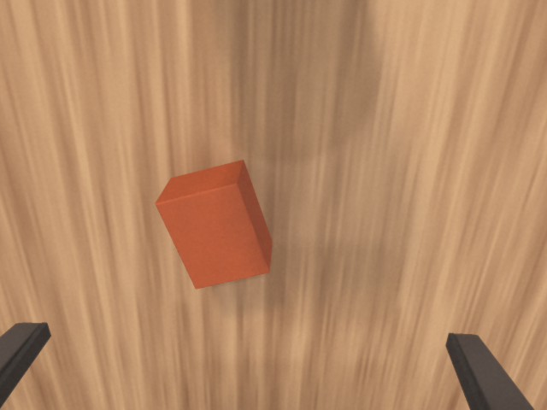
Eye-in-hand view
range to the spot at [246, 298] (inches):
9.0
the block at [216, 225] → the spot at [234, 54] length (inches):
2.6
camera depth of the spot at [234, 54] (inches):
6.8
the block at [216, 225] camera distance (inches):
7.0
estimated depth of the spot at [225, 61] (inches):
6.9
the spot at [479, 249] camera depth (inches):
8.2
